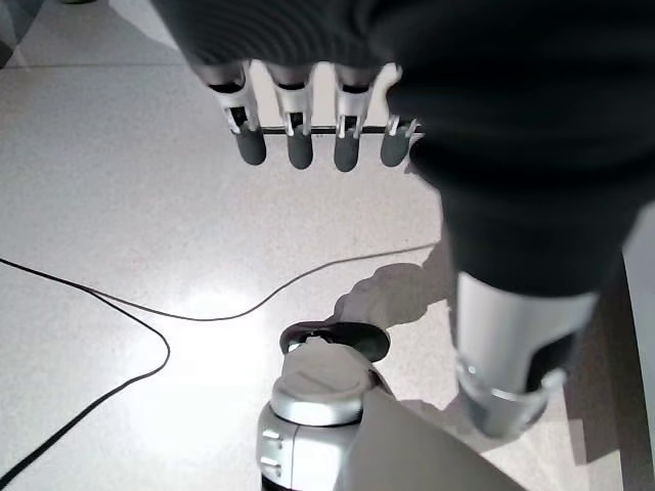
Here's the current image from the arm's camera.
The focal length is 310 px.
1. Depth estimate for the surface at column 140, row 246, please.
Close to 56.9 cm.
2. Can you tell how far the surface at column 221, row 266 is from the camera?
56.3 cm or so.
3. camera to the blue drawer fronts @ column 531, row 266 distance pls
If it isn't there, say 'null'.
null
